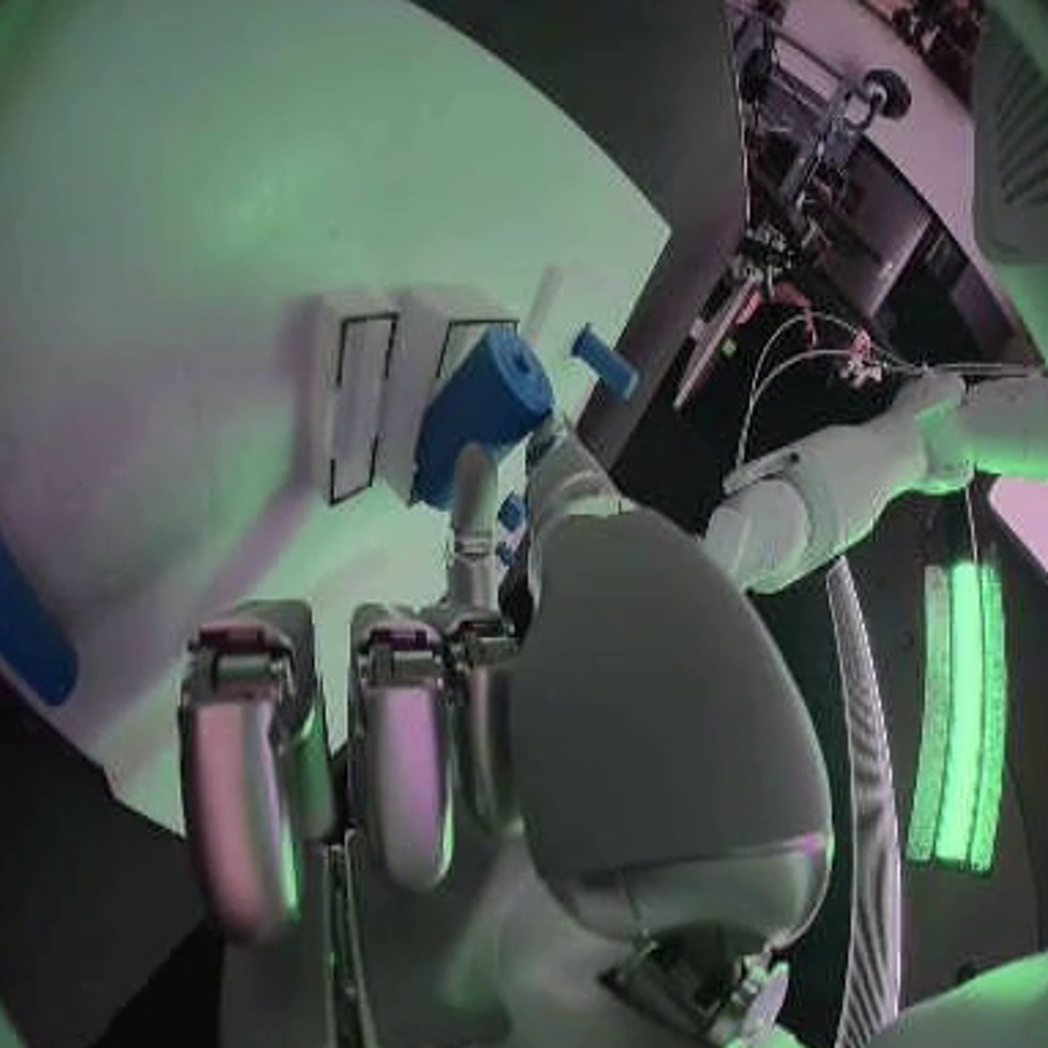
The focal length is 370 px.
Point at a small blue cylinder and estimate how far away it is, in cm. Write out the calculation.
Position in the image: (499, 392)
Opposite edges: (416, 475), (534, 357)
Apparent span = √((534 − 416)² + (475 − 357)²) = 167 px
Actual span ≈ 5.7 cm
Distance from the camera = focal length × actual span ÷ apparent span = 370 × 5.7 ÷ 167 = 12.6 cm
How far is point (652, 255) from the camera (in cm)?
24.4
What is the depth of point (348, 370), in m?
0.090
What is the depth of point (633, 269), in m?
0.230
